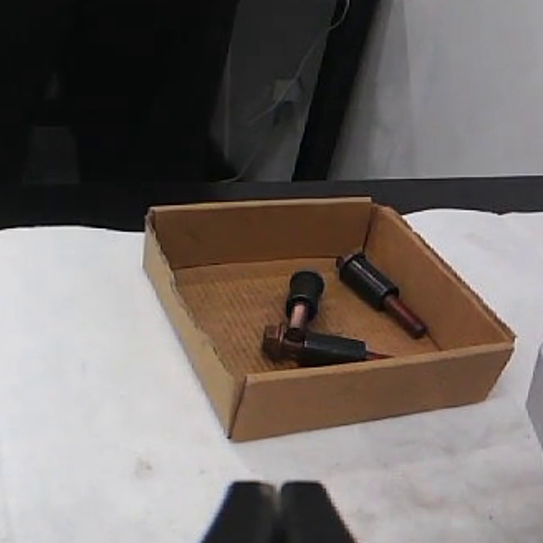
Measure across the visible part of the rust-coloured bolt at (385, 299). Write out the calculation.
True size: about 7.1 cm
Endpoints: (343, 256), (421, 335)
Size in the image = sqrt((421 - 343)^2 + (335 - 256)^2) = 111 px
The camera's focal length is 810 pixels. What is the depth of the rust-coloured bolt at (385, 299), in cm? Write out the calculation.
Depth = focal length * true size / size in the image = 810 * 7.1 / 111 = 51.8 cm
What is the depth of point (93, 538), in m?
0.32
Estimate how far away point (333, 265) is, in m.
0.53
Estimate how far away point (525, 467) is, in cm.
40.6
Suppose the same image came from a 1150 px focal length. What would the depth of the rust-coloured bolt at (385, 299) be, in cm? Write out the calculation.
Depth = focal length * true size / size in the image = 1150 * 7.1 / 111 = 73.6 cm
